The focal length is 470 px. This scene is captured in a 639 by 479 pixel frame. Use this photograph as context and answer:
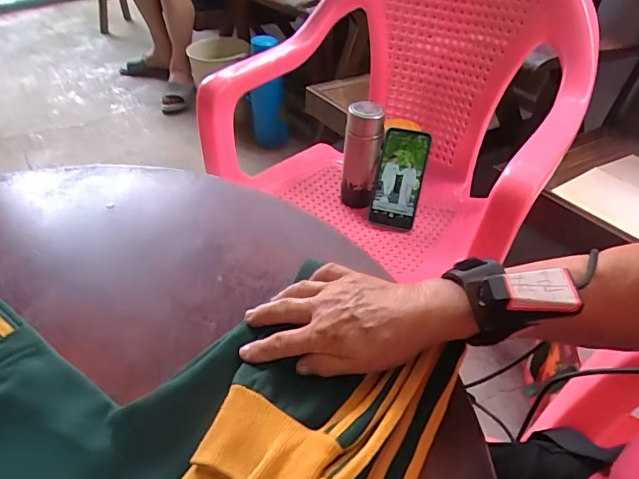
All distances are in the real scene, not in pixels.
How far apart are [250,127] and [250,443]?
4.152 feet

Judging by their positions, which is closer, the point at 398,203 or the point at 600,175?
the point at 398,203

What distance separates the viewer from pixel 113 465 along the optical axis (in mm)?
320

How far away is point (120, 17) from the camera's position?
2.249 meters

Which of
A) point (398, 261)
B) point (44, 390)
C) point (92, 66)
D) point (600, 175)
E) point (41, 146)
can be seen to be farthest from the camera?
point (92, 66)

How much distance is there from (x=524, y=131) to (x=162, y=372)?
1.103m

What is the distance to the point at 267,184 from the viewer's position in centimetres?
83.0

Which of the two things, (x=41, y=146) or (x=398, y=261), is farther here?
(x=41, y=146)

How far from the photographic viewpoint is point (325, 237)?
20.94 inches

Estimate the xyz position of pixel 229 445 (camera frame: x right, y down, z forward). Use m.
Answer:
(-0.062, 0.142, 0.326)

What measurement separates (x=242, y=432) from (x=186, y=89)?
1603mm

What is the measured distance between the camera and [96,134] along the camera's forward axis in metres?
1.593

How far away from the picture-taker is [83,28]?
84.20 inches

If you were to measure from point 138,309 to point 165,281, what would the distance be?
4.2cm

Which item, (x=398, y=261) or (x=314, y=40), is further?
(x=314, y=40)

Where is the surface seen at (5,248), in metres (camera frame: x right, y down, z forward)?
(-0.343, 0.010, 0.517)

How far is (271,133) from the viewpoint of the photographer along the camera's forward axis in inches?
60.83

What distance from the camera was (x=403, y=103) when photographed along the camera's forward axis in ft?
2.863

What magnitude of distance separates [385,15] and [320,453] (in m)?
0.733

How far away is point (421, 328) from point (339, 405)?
0.085 metres

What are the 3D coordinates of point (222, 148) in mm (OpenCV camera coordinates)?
(-160, -151, 784)

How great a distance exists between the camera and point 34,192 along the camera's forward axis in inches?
23.29

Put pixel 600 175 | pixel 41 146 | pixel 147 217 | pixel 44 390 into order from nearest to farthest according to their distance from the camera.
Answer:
pixel 44 390, pixel 147 217, pixel 600 175, pixel 41 146
